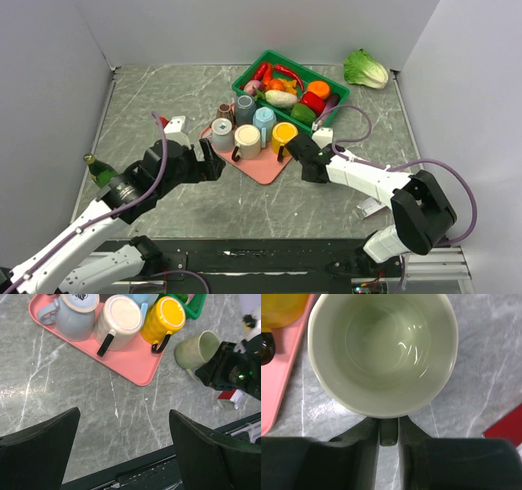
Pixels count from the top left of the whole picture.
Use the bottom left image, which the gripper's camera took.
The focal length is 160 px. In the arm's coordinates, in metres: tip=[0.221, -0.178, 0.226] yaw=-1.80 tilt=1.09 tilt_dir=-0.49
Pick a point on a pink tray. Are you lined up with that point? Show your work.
Pink tray: pixel (134, 364)
Going straight down, the gripper lands at: (83, 414)
Offset right in the image ~ 0.119 m
Offset up in the image ~ 0.127 m
Image right, in the arm's axes = (cos(yaw), sin(yaw)) = (cos(-1.80), sin(-1.80)) = (-0.227, -0.974)
Image up, in the arm's axes = (-sin(yaw), cos(yaw)) = (0.974, -0.227)
Move = offset right * image right + offset up * image up = 0.119 * (-0.227, -0.974) + 0.127 * (0.974, -0.227) = (0.097, -0.145) m
New position = tip + move = (0.221, -0.178) + (0.097, -0.145) = (0.318, -0.323) m
Distance to move = sqrt(0.097**2 + (-0.145)**2) = 0.174 m
Lined up (within 0.02 m)? 0.174 >= 0.02, so no
